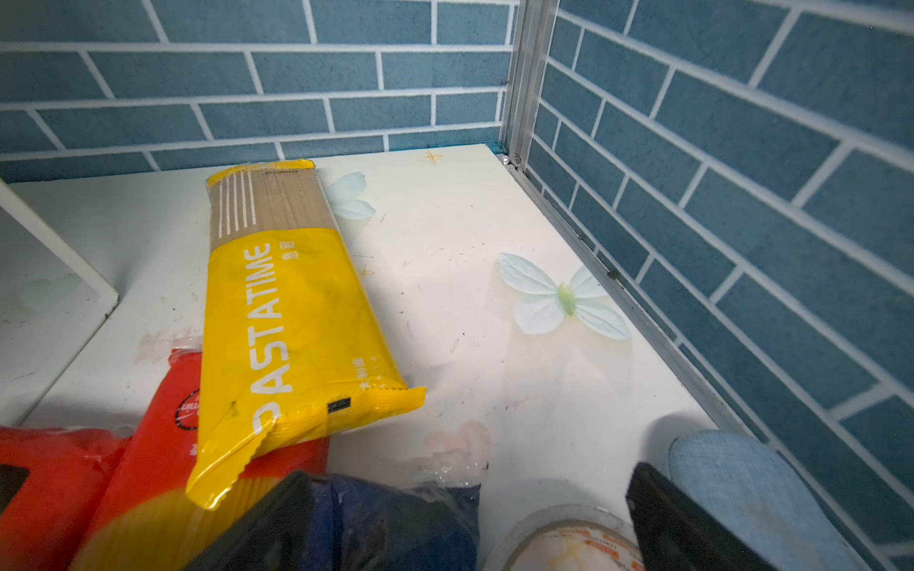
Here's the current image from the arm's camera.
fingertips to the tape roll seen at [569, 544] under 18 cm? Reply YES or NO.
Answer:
YES.
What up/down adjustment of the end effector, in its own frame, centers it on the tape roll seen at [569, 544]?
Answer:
Down 7.0 cm.
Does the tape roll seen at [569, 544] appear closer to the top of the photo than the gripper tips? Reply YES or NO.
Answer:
NO.
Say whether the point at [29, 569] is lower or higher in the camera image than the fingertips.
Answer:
Lower.
